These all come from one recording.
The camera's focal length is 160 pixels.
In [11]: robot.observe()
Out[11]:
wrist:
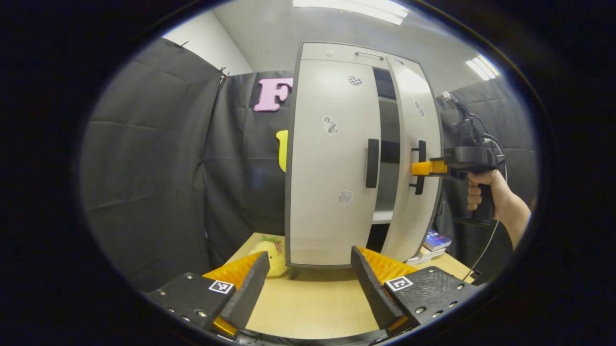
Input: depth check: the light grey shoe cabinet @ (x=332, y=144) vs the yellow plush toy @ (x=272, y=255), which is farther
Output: yellow plush toy
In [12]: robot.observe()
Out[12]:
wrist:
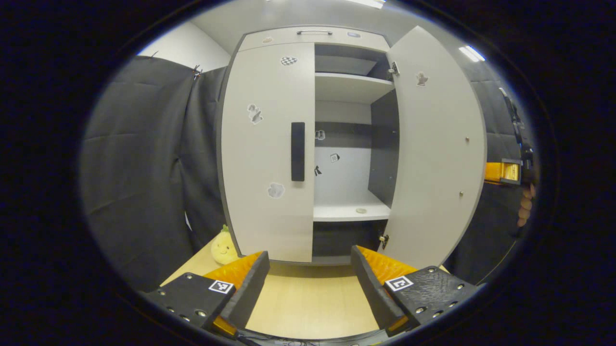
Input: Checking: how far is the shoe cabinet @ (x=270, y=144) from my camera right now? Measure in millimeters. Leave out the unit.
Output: 354
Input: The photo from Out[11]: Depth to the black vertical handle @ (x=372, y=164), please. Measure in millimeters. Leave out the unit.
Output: 369
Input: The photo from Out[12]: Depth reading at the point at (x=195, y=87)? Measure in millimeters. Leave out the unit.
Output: 686
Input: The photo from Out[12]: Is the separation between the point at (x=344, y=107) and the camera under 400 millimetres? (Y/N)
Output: N.
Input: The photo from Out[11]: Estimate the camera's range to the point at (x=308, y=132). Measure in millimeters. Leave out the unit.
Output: 397
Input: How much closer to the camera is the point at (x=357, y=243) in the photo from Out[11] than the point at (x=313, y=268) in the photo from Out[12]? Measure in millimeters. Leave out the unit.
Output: 95
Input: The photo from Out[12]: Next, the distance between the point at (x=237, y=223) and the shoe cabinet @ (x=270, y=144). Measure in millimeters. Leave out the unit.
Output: 281
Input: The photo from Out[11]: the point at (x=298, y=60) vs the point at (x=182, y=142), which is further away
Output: point at (x=182, y=142)
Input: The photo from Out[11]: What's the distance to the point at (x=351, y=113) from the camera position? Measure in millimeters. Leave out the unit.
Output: 387
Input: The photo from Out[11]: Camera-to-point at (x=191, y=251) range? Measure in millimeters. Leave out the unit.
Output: 562
